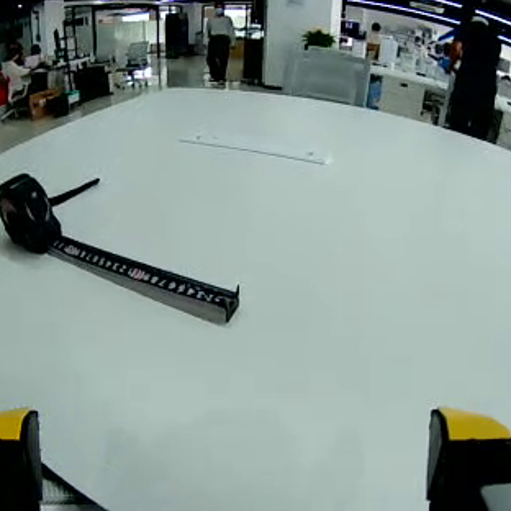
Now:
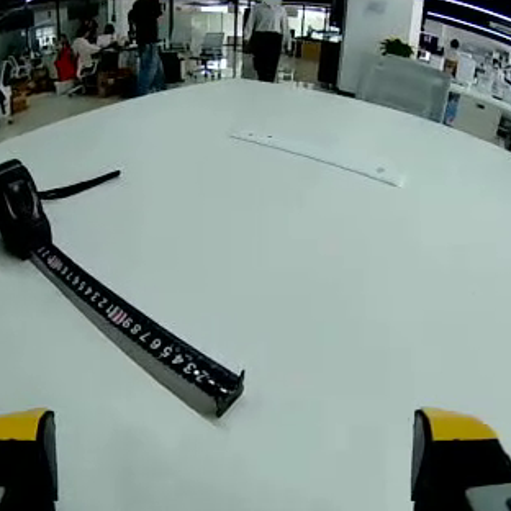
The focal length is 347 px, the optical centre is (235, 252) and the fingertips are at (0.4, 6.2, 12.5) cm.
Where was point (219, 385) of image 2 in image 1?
[224, 300]
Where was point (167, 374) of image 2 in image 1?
[185, 302]
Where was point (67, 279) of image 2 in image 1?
[88, 259]
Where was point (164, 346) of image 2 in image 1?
[179, 285]
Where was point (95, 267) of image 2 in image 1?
[106, 249]
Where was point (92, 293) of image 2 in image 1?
[112, 265]
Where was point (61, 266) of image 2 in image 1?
[78, 251]
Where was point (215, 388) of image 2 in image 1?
[221, 303]
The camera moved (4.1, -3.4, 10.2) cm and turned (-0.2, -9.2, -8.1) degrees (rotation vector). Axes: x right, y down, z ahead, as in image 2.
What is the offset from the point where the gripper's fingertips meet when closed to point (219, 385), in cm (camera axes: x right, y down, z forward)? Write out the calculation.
Same point in image 1: (224, 300)
Lens distortion: too large to triangulate
Estimated depth ≈ 18.4 cm
Right of the camera ≈ -0.9 cm
Down from the camera ≈ 7.4 cm
From the fingertips = (right, down, depth) - fingertips = (-0.9, 7.4, 18.4) - (0.4, 6.2, 12.5) = (-1.3, 1.2, 5.9) cm
Would closing now pinch that exact spot? no
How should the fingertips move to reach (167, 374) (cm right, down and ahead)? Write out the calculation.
Same point in image 1: (185, 302)
Lens distortion: too large to triangulate
Estimated depth ≈ 19.8 cm
Right of the camera ≈ -4.1 cm
Down from the camera ≈ 7.3 cm
From the fingertips = (right, down, depth) - fingertips = (-4.1, 7.3, 19.8) - (0.4, 6.2, 12.5) = (-4.5, 1.1, 7.3) cm
Would closing now pinch that exact spot? no
